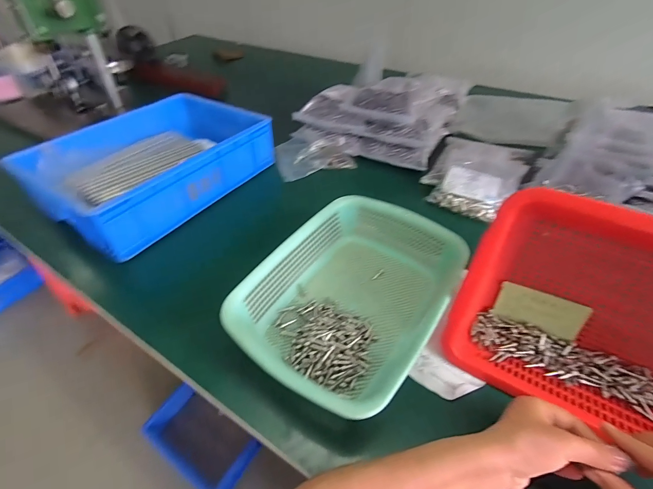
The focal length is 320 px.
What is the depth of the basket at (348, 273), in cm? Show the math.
Endpoints: (399, 206), (289, 388)
True size ≈ 29.8 cm
Size in the image = √((399 − 289)² + (388 − 206)²) = 213 px
Depth = focal length × true size ÷ size in the image = 320 × 29.8 ÷ 213 = 44.8 cm
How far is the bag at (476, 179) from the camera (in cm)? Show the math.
Endpoints: (433, 164), (517, 189)
True size ≈ 19.0 cm
Size in the image = √((517 − 433)² + (189 − 164)²) = 88 px
Depth = focal length × true size ÷ size in the image = 320 × 19.0 ÷ 88 = 69.1 cm
